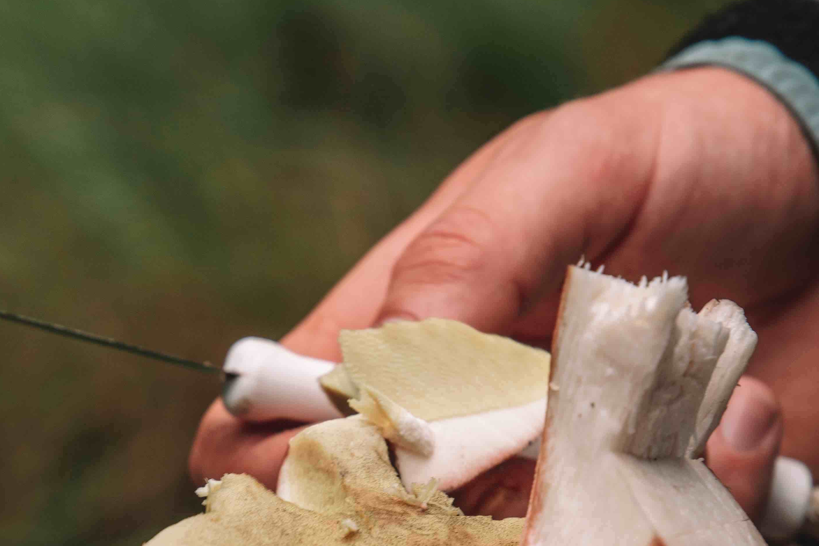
- nearer the camera, the mushroom stem at (639,503) or the sliced mushroom piece at (441,396): mushroom stem
- the sliced mushroom piece at (441,396) measured width (m): 0.029
- max dimension of the white knife handle at (308,402) (m): 0.114
- depth at the thin knife blade at (55,329) (m): 0.315
- the white knife handle at (308,402) camera depth (m): 0.316
